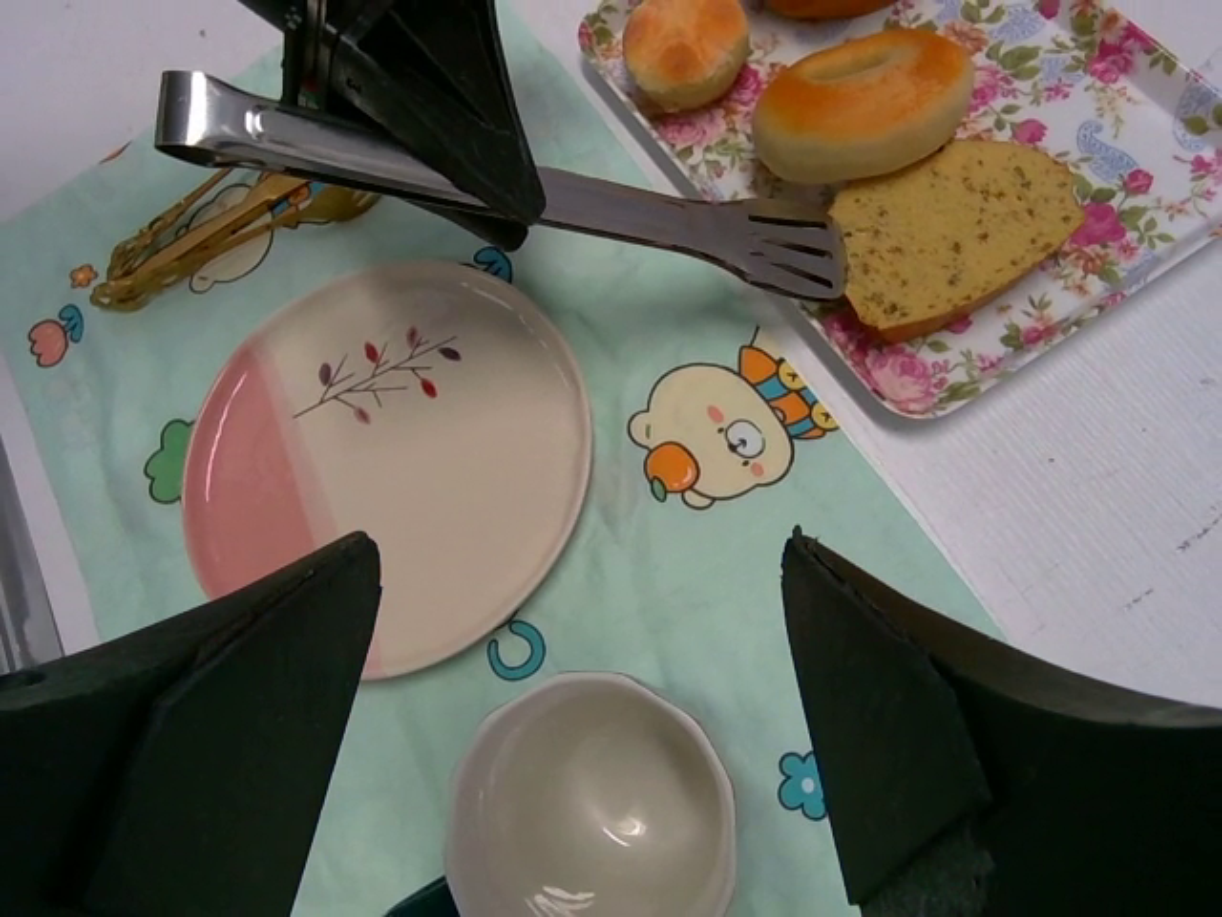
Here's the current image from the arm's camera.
What would the slice at (948, 230) measure tip to tip? Answer: 10.5 centimetres
Find the depth of the small bun at (684, 46). Answer: 37.2 centimetres
